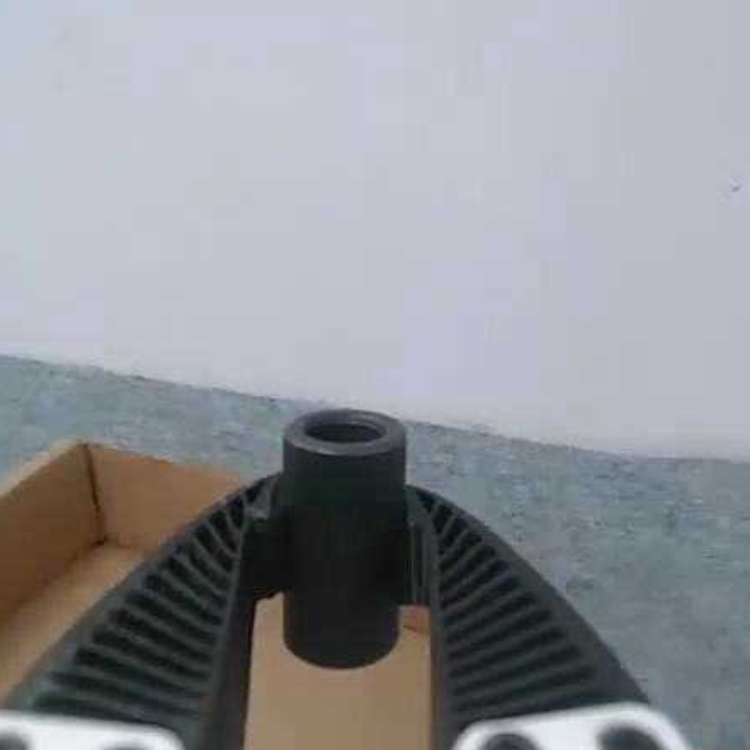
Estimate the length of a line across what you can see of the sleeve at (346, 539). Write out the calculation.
Actual span ~ 2.0 cm
Edge pixels: (283, 539), (409, 539)
Span in pixels = 409 - 283 = 126 px
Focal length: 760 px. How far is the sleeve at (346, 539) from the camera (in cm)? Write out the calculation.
Depth = focal length * actual span / span in pixels = 760 * 2.0 / 126 = 12.1 cm
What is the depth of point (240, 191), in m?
0.366
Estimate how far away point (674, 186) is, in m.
0.342
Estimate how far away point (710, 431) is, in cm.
39.7
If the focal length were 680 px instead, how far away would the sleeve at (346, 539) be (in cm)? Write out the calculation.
Depth = focal length * actual span / span in pixels = 680 * 2.0 / 126 = 10.8 cm
